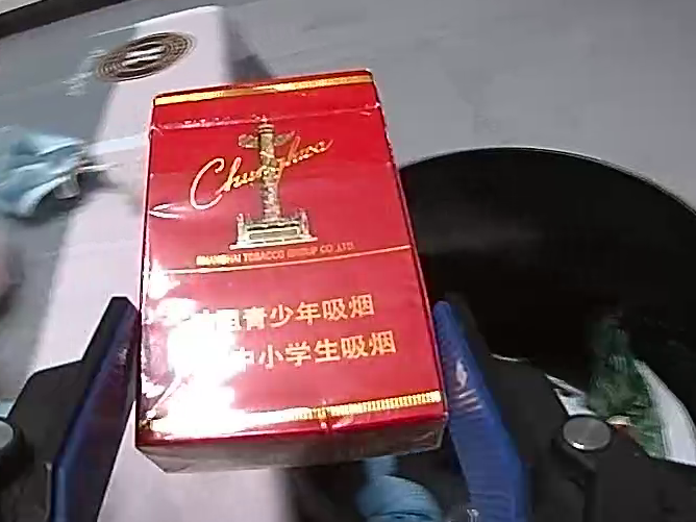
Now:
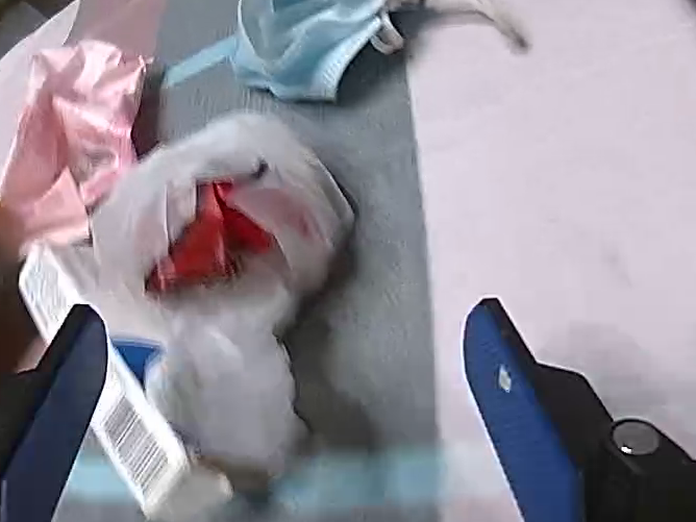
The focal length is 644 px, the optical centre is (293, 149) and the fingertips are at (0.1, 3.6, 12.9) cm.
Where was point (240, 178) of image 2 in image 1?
out of view
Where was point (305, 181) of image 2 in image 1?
out of view
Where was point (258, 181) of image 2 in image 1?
out of view
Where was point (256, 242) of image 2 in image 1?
out of view
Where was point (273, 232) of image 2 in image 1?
out of view
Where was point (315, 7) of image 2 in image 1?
[32, 160]
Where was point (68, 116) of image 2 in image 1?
out of view
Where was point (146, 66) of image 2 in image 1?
out of view
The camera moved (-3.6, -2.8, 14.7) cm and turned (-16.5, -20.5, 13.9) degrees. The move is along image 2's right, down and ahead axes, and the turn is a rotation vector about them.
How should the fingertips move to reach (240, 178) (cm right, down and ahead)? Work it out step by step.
Same point in image 1: out of view, so can't triangulate
Depth by eye ≈ 17.5 cm
Right of the camera = (x − centre x) × depth / focal length = (240 − 293) × 17.5 / 644 = -1.4 cm
Down from the camera = (y − centre y) × depth / focal length = (178 − 149) × 17.5 / 644 = 0.8 cm
Offset = (right, down, depth) − fingertips = (-1.4, 0.8, 17.5) − (0.1, 3.6, 12.9) = (-1.5, -2.8, 4.6) cm
Between the fingers? no
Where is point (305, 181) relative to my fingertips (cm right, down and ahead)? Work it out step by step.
Same point in image 1: out of view, so can't triangulate
Depth by eye ≈ 18.7 cm
Right of the camera = (x − centre x) × depth / focal length = (305 − 293) × 18.7 / 644 = 0.3 cm
Down from the camera = (y − centre y) × depth / focal length = (181 − 149) × 18.7 / 644 = 0.9 cm
Offset = (right, down, depth) − fingertips = (0.3, 0.9, 18.7) − (0.1, 3.6, 12.9) = (0.2, -2.7, 5.8) cm
Between the fingers? no
